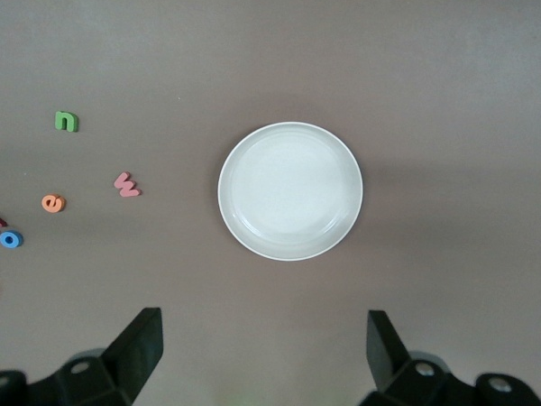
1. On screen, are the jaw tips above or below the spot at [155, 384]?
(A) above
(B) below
(A)
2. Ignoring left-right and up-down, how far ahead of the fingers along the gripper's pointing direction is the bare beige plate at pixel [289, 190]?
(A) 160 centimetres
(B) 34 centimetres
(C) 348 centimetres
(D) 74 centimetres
(B)
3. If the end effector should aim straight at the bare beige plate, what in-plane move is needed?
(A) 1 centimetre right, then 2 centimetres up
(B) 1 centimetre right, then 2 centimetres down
(A)
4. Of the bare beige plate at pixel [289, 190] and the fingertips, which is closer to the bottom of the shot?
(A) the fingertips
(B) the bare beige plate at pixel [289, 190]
(A)
